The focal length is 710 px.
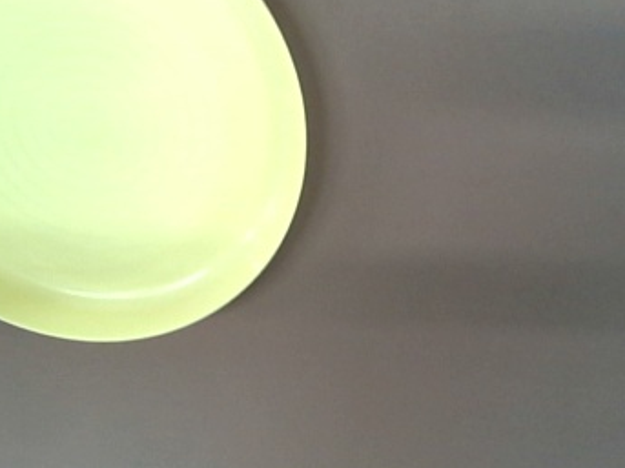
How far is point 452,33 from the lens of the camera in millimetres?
272

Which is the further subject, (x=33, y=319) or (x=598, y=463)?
(x=598, y=463)

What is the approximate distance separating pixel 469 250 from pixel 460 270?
0.034ft

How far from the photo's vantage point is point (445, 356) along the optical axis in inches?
12.99

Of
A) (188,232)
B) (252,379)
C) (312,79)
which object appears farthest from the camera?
(252,379)

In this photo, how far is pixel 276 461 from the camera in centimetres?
36.0

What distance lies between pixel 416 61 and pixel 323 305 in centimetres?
11.6

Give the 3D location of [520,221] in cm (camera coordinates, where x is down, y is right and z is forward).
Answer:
(-0.5, 9.0, 30.1)

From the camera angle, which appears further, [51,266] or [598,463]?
[598,463]

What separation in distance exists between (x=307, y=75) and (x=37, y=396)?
20.8 centimetres

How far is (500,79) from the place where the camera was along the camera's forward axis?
10.96 inches

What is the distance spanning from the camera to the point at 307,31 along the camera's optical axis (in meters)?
0.28

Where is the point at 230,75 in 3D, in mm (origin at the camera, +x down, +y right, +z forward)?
(-62, -32, 279)

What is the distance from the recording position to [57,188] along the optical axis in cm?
30.2

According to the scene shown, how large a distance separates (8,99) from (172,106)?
2.59 inches

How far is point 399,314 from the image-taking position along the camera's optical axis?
1.058 feet

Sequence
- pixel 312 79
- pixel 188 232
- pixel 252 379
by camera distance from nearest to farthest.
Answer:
pixel 312 79, pixel 188 232, pixel 252 379

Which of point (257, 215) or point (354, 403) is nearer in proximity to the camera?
point (257, 215)

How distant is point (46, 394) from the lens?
0.35 metres

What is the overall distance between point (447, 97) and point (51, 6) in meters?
0.16

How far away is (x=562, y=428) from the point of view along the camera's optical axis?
344mm

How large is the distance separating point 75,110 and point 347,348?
15.8 cm

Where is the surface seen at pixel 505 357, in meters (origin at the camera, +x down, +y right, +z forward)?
(0.059, 0.092, 0.329)
